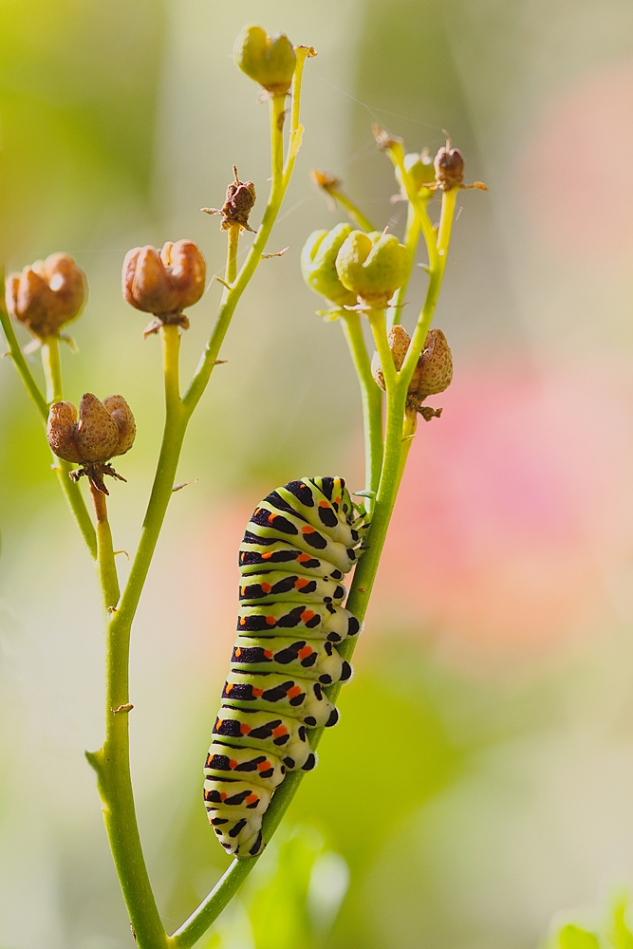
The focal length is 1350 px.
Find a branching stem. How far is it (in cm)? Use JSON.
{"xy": [371, 542], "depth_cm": 12.7}
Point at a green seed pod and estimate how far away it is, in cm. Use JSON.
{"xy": [325, 264], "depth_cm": 14.3}
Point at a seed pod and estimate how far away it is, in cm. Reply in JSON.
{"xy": [424, 370], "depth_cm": 13.8}
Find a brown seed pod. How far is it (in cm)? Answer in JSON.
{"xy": [91, 436], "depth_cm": 12.8}
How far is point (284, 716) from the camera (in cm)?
14.8
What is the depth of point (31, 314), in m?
0.143
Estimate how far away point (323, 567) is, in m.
0.158
